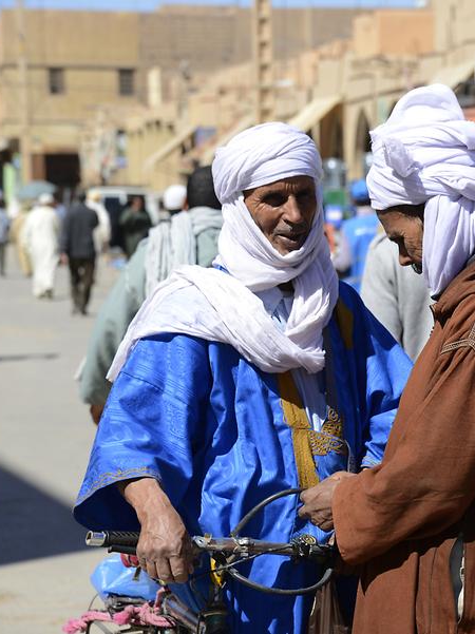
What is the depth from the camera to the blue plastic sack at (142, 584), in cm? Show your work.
Opposite edges: (90, 575), (209, 592)
Real size parallel to the image plane ~ 27.1 cm
Size in pixels = sqrt((209 - 90)**2 + (592 - 575)**2) = 120 px
Focal length ~ 1570 px
Distance = focal length * real size / size in pixels = 1570 * 27.1 / 120 = 354.6 cm
